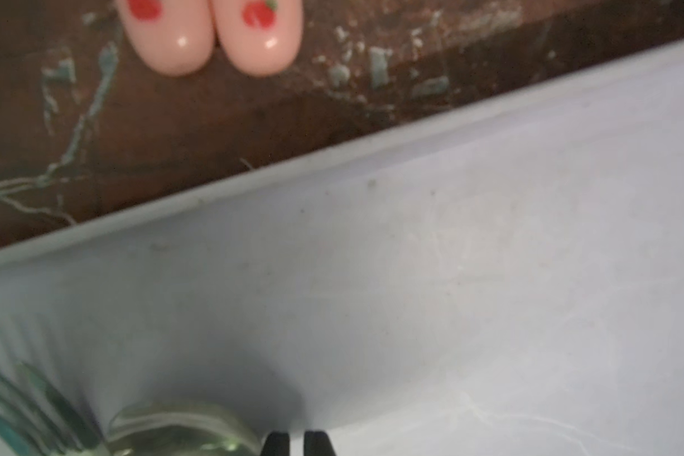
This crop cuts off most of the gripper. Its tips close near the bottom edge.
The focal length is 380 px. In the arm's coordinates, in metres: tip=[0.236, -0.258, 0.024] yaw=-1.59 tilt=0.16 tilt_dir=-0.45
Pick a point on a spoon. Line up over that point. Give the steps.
Spoon: pixel (183, 452)
Spot straight below the gripper: (294, 423)
Gap right in the picture ≈ -0.028 m
Gap up in the picture ≈ 0.001 m
Picture right, in the arm's axes = (cos(yaw), sin(yaw)) = (cos(-1.59), sin(-1.59)) = (-0.019, -1.000)
Picture up, in the arm's axes = (-sin(yaw), cos(yaw)) = (1.000, -0.019)
Move = gap right × picture right + gap up × picture up = -0.028 × (-0.019, -1.000) + 0.001 × (1.000, -0.019) = (0.002, 0.028) m
Target = tip + move = (0.236, -0.258) + (0.002, 0.028) = (0.238, -0.230) m
Distance to move = √(0.002² + 0.028²) = 0.028 m
Lined up before the move (within 0.02 m)? 0.028 ≥ 0.02, so no
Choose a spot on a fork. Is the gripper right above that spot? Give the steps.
Fork: pixel (38, 424)
Spot straight below the gripper: (294, 423)
Gap right in the picture ≈ -0.066 m
Gap up in the picture ≈ 0.005 m
Picture right, in the arm's axes = (cos(yaw), sin(yaw)) = (cos(-1.59), sin(-1.59)) = (-0.019, -1.000)
Picture up, in the arm's axes = (-sin(yaw), cos(yaw)) = (1.000, -0.019)
Move = gap right × picture right + gap up × picture up = -0.066 × (-0.019, -1.000) + 0.005 × (1.000, -0.019) = (0.006, 0.066) m
Target = tip + move = (0.236, -0.258) + (0.006, 0.066) = (0.242, -0.192) m
Distance to move = √(0.006² + 0.066²) = 0.066 m
Lined up (within 0.02 m)? 0.066 ≥ 0.02, so no
